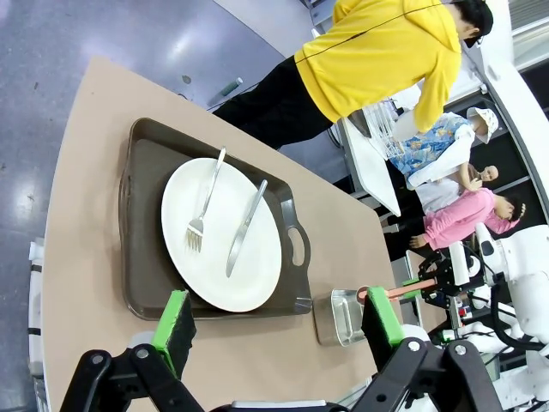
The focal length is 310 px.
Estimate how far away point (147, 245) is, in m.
0.386
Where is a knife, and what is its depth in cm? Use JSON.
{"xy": [241, 233], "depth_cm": 52.3}
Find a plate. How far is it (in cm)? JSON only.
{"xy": [243, 292], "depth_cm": 47.6}
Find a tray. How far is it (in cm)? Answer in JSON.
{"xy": [159, 149], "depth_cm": 45.7}
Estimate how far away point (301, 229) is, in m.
0.669
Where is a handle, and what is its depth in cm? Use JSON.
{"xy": [224, 150], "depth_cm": 51.6}
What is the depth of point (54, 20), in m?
1.137
